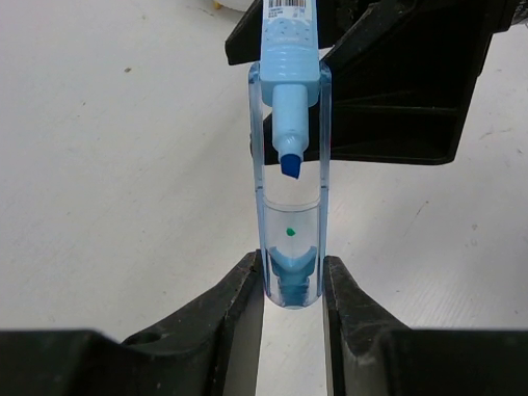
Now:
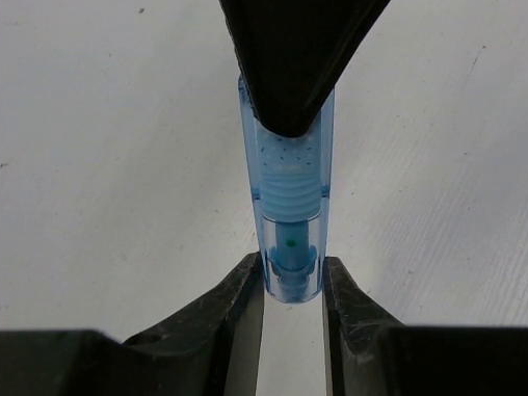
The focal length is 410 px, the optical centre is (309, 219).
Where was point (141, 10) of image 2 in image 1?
[128, 70]
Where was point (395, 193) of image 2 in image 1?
hidden
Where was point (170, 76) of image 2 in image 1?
[144, 145]
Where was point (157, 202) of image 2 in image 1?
[103, 269]
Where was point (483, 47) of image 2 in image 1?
[426, 202]
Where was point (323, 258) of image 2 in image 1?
on the gripper
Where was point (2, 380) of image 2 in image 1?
on the gripper
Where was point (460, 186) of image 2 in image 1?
hidden
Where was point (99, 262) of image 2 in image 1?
[22, 320]
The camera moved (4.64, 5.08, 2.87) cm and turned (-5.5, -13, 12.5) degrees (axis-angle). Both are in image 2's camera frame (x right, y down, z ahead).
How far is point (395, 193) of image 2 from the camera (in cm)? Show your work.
Same point in image 1: hidden, so can't triangulate
Depth: about 30.0 cm
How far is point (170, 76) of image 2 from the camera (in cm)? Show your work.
Same point in image 1: (144, 145)
Lens distortion: small
Without the rotation = (144, 145) rotated by (5.5, 13, -12.5) degrees = (227, 136)
Disparity in y = 136 - 76 = 60 px
Pixels from centre = 136 - 219 = -83 px
Depth = (focal length * move down - pixels from centre * move ahead) / disparity = (410 * 5.08 - (-83) * 2.87) / 60 = (2082.8 - (-238.21)) / 60 = 2321.01 / 60 = 38.7 cm
